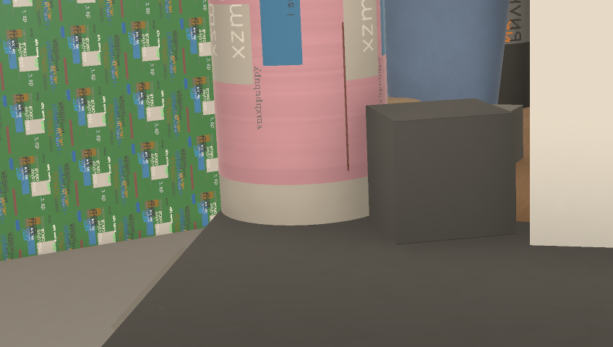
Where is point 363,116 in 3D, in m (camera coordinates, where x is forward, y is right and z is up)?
(0.375, 0.021, 0.021)

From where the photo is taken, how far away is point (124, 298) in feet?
10.883

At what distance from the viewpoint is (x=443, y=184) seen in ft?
1.118

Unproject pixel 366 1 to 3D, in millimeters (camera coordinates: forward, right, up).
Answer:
(369, 22, 62)

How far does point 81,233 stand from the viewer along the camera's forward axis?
3948 millimetres

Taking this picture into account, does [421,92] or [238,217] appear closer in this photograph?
[238,217]

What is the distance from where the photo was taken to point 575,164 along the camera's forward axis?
0.327 metres

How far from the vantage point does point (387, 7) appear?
0.523 meters

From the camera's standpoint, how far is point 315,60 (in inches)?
14.26

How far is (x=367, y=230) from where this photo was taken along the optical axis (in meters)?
0.363

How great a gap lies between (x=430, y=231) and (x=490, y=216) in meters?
0.021

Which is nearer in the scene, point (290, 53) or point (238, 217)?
point (290, 53)

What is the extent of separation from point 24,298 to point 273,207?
3.149 metres

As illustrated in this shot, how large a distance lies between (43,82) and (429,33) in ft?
11.307

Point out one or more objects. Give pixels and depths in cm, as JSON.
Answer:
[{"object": "cube", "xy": [442, 170], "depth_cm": 34.0}]

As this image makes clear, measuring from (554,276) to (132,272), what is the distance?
338.1cm

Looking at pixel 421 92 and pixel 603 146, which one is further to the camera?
pixel 421 92

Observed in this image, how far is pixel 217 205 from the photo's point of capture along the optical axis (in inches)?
164.87
